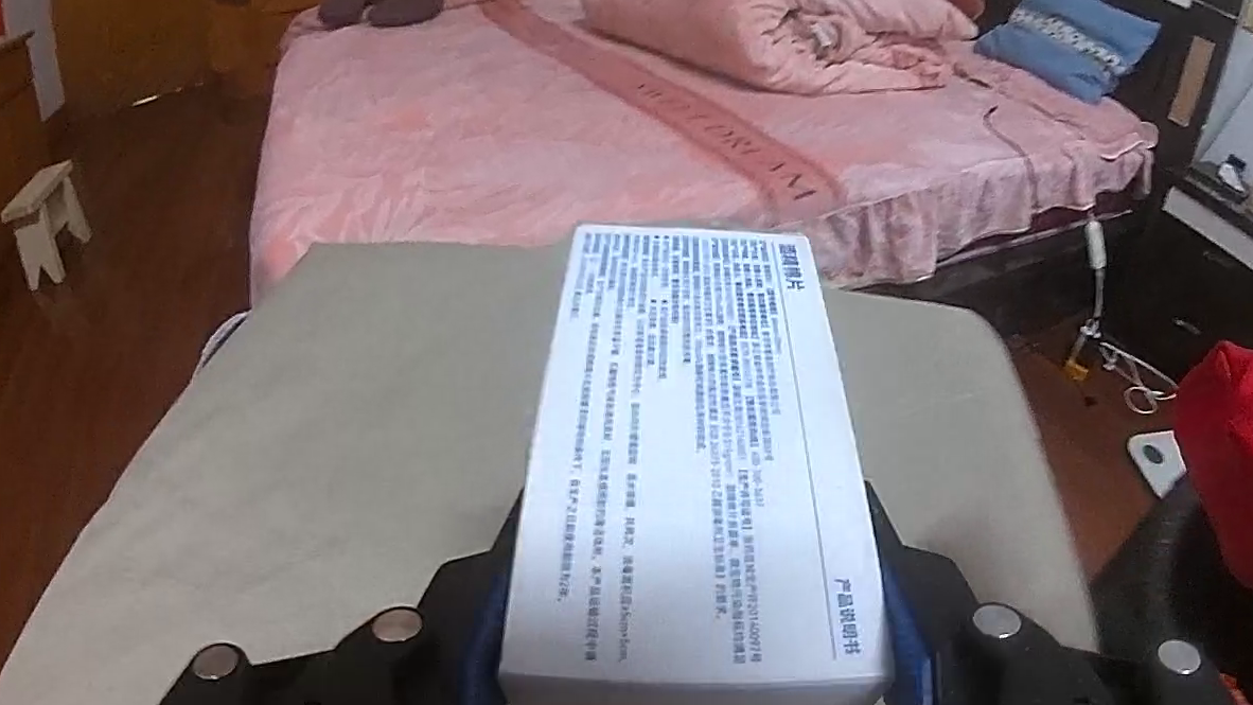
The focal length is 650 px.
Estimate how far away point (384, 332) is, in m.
0.401
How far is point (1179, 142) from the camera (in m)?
1.345
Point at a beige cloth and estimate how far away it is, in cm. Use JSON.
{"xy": [350, 447], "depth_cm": 32.1}
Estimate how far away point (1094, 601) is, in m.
0.289
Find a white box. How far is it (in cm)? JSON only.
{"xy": [696, 586], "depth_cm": 8.6}
